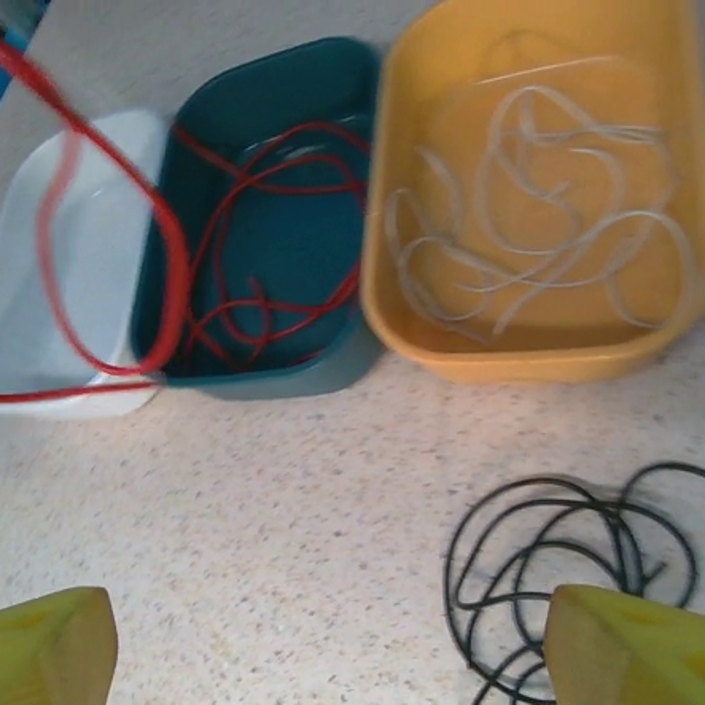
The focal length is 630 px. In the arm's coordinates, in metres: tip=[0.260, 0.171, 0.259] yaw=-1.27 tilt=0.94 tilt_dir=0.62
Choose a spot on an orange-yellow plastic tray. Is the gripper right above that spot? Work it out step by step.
Orange-yellow plastic tray: pixel (627, 59)
Spot straight below the gripper: (534, 649)
Gap right in the picture ≈ 0.105 m
Gap up in the picture ≈ 0.328 m
Picture right, in the arm's axes = (cos(yaw), sin(yaw)) = (cos(-1.27), sin(-1.27)) = (0.296, -0.955)
Picture up, in the arm's axes = (-sin(yaw), cos(yaw)) = (0.955, 0.296)
Move = gap right * picture right + gap up * picture up = 0.105 * (0.296, -0.955) + 0.328 * (0.955, 0.296) = (0.344, -0.003) m
Goal = tip + move = (0.260, 0.171) + (0.344, -0.003) = (0.604, 0.168) m
Length of the move = sqrt(0.344^2 + (-0.003)^2) = 0.344 m
Lined up (within 0.02 m)? 0.344 >= 0.02, so no
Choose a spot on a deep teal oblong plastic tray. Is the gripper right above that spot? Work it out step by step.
Deep teal oblong plastic tray: pixel (292, 242)
Spot straight below the gripper: (534, 649)
Gap right in the picture ≈ -0.128 m
Gap up in the picture ≈ 0.272 m
Picture right, in the arm's axes = (cos(yaw), sin(yaw)) = (cos(-1.27), sin(-1.27)) = (0.296, -0.955)
Picture up, in the arm's axes = (-sin(yaw), cos(yaw)) = (0.955, 0.296)
Move = gap right * picture right + gap up * picture up = -0.128 * (0.296, -0.955) + 0.272 * (0.955, 0.296) = (0.222, 0.203) m
Goal = tip + move = (0.260, 0.171) + (0.222, 0.203) = (0.482, 0.374) m
Length of the move = sqrt(0.222^2 + 0.203^2) = 0.301 m
Lined up (within 0.02 m)? 0.301 >= 0.02, so no
